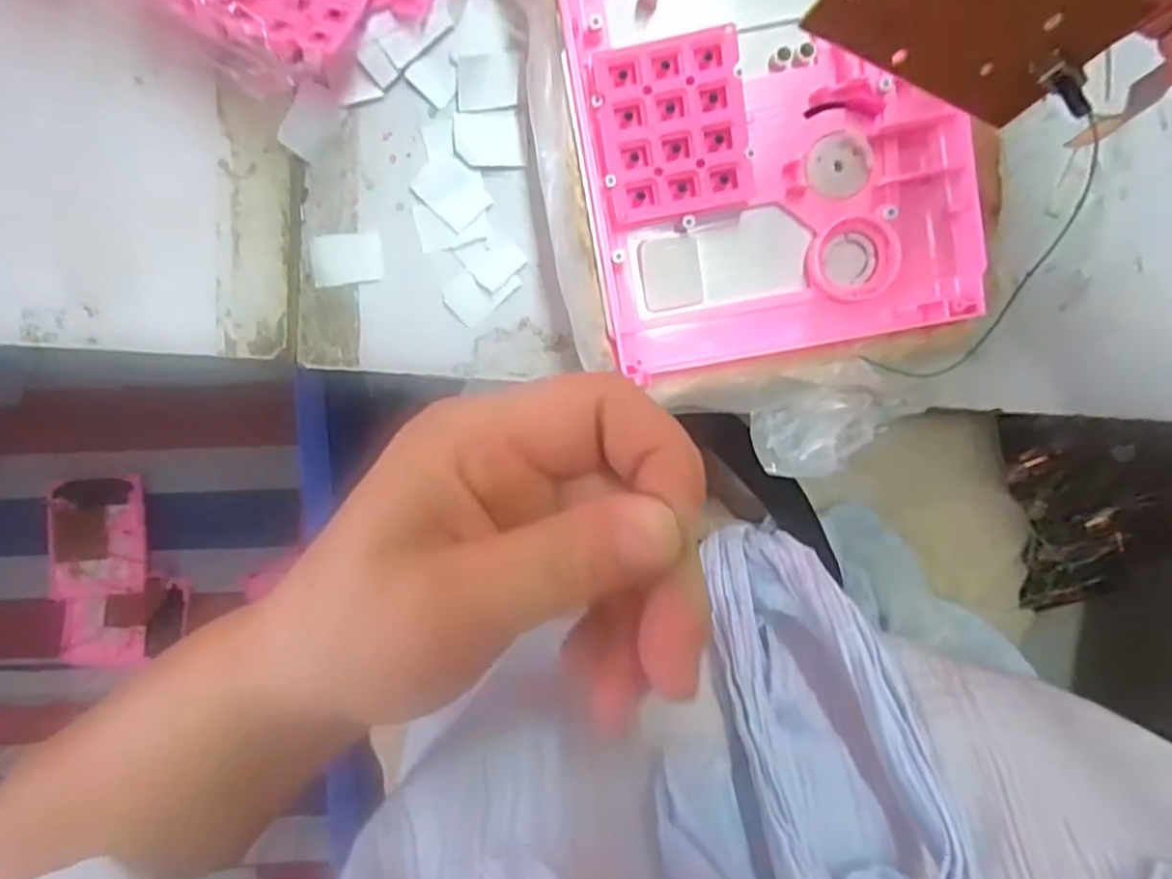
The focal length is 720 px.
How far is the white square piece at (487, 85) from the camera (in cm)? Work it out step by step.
Edges: (456, 80), (518, 80)
True size ≈ 2.5 cm
Apparent size = 518 − 456 = 62 px
Distance = focal length × true size / apparent size = 720 × 2.5 / 62 = 29.0 cm
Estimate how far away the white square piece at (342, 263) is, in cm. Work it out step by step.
Edges: (309, 259), (384, 259)
True size ≈ 3.1 cm
Apparent size = 384 − 309 = 75 px
Distance = focal length × true size / apparent size = 720 × 3.1 / 75 = 29.8 cm
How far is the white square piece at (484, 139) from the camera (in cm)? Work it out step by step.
Edges: (453, 139), (521, 140)
True size ≈ 2.8 cm
Apparent size = √((521 − 453)² + (140 − 139)²) = 68 px
Distance = focal length × true size / apparent size = 720 × 2.8 / 68 = 29.6 cm
